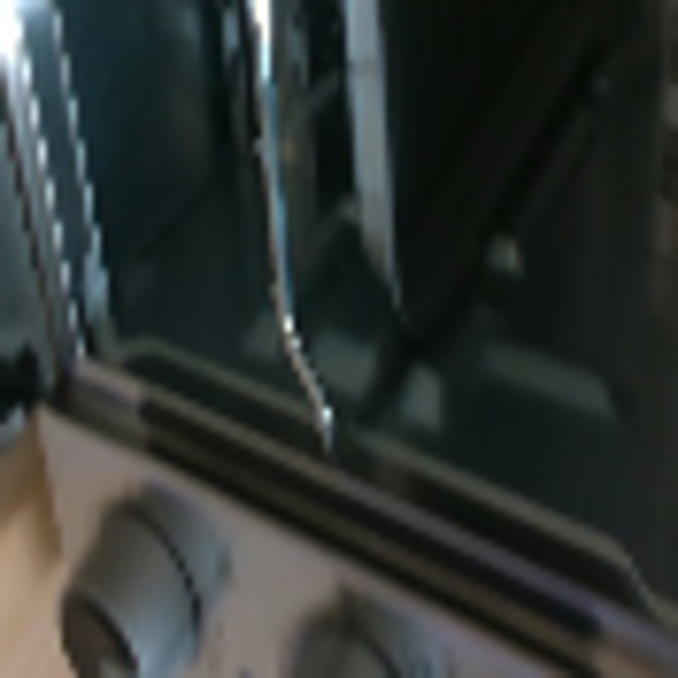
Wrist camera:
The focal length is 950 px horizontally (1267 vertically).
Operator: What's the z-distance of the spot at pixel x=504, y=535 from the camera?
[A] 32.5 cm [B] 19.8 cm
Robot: [B] 19.8 cm
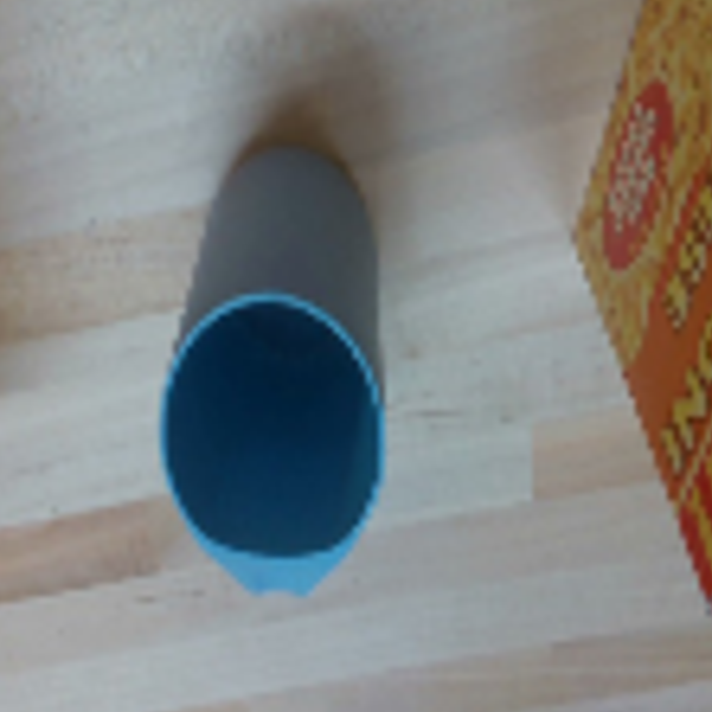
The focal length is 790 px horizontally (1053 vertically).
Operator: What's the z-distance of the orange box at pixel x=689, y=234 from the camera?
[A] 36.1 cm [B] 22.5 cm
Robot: [B] 22.5 cm
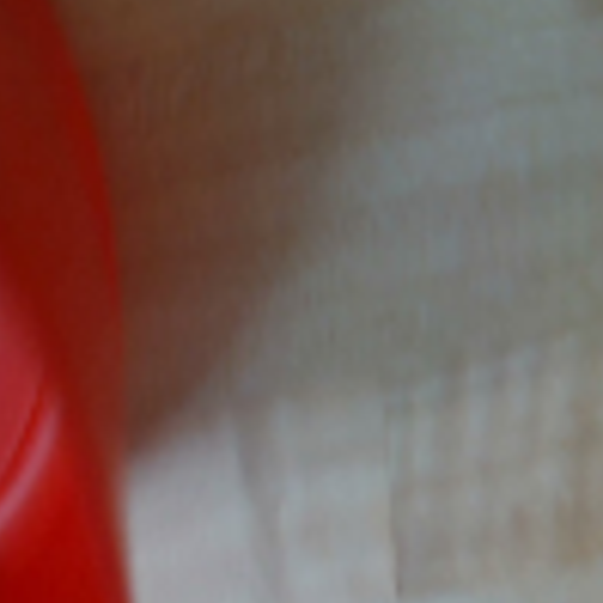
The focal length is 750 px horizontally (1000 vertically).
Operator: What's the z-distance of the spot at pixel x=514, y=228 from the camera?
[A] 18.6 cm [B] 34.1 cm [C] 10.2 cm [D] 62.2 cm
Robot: [C] 10.2 cm
